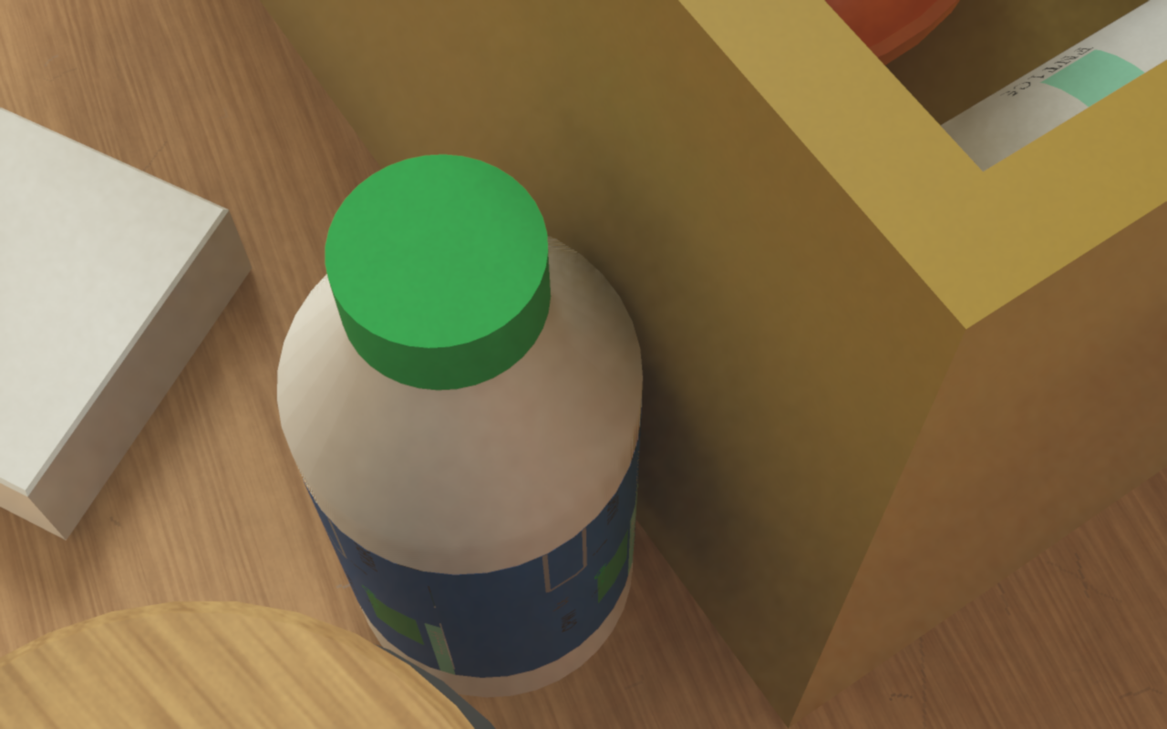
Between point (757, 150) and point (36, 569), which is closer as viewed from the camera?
point (757, 150)

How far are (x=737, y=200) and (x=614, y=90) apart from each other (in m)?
0.028

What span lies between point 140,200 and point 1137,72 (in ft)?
0.672

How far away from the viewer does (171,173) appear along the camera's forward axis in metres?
0.370

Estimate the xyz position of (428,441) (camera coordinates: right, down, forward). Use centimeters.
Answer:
(-2.2, 1.1, 22.6)

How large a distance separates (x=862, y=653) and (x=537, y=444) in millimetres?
94

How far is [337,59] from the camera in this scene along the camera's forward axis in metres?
0.349

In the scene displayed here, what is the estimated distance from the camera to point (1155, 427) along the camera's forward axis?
0.284 m

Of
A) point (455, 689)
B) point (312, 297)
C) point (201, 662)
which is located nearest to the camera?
point (201, 662)

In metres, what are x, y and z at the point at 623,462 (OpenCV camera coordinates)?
(0.006, 0.015, 0.247)

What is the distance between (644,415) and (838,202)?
0.117m

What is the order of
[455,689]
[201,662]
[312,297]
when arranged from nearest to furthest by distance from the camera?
1. [201,662]
2. [312,297]
3. [455,689]

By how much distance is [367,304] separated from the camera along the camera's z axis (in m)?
0.210

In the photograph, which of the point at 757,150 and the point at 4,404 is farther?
the point at 4,404

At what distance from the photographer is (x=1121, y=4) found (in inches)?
15.16

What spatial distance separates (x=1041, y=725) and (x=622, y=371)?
0.423 feet

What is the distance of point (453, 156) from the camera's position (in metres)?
0.220

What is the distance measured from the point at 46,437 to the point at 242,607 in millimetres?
147

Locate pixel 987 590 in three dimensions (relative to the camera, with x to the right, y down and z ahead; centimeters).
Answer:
(8.2, 4.6, 32.3)

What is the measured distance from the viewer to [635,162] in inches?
8.56

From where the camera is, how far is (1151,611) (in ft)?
1.054

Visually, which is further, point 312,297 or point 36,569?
point 36,569

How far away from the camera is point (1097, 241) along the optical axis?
0.163m
